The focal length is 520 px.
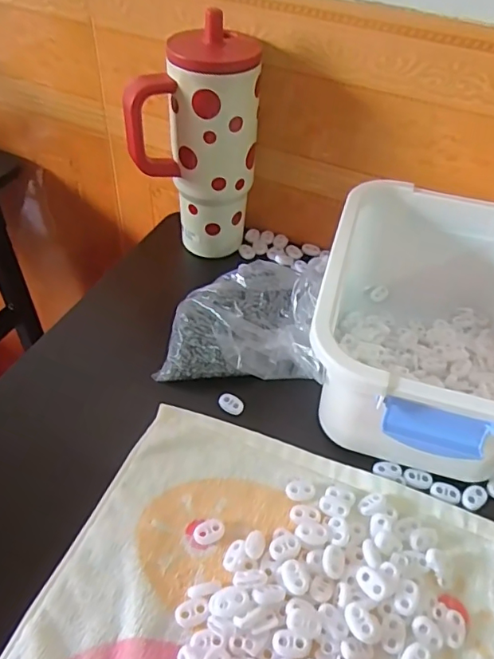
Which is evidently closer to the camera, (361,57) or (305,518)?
(305,518)

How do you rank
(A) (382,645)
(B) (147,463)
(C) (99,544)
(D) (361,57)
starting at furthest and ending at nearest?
(D) (361,57) → (B) (147,463) → (C) (99,544) → (A) (382,645)

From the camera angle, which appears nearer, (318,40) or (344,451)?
(344,451)

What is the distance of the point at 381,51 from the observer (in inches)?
17.80

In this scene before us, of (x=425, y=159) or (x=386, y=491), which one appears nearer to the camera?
(x=386, y=491)

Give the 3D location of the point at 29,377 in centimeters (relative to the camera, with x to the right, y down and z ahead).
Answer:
(-21.5, 4.8, 51.1)

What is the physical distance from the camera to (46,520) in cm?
58.4

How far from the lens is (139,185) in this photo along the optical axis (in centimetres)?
67.8

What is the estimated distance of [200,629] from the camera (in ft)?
1.075

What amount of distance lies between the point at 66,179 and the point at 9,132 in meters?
0.097

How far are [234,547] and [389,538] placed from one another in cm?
10.9

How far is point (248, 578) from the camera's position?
0.342 m

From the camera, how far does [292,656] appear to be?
12.37 inches

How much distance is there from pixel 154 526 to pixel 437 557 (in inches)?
7.90

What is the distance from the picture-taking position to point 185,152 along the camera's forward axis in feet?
1.656

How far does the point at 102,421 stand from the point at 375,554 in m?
0.377

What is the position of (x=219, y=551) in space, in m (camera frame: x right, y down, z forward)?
(-0.019, 0.157, 0.365)

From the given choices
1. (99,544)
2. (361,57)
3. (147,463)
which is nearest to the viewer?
(99,544)

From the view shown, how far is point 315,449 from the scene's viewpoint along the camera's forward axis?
430 mm

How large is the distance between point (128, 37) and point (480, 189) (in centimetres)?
40.2

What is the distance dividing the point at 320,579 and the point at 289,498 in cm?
6.3

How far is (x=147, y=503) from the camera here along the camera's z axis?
1.261 feet

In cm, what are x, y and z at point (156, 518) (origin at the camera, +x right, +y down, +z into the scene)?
(-6.6, 13.7, 37.7)
